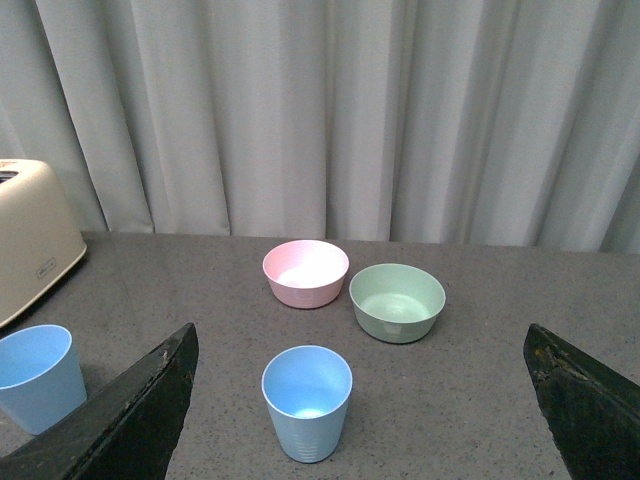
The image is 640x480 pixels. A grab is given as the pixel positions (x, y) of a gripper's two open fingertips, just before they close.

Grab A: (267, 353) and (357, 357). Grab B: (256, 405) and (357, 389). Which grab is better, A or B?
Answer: B

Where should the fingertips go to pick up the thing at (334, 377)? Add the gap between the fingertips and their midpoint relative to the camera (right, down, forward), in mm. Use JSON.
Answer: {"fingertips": [[255, 399], [358, 394]], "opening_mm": 90, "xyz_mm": [-11, 133, 347]}

